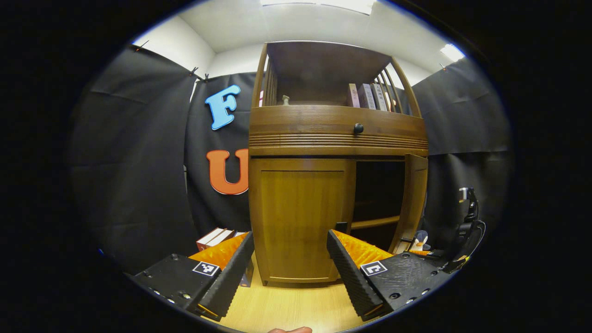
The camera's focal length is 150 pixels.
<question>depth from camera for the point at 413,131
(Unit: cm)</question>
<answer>~35.1 cm</answer>
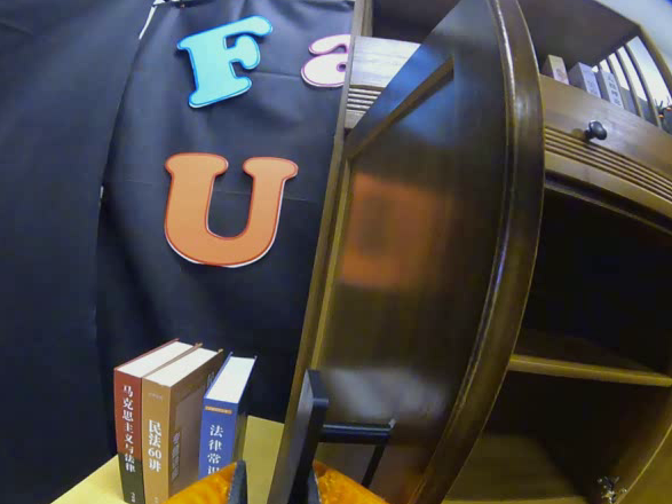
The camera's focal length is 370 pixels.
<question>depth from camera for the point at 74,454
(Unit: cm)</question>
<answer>~61.4 cm</answer>
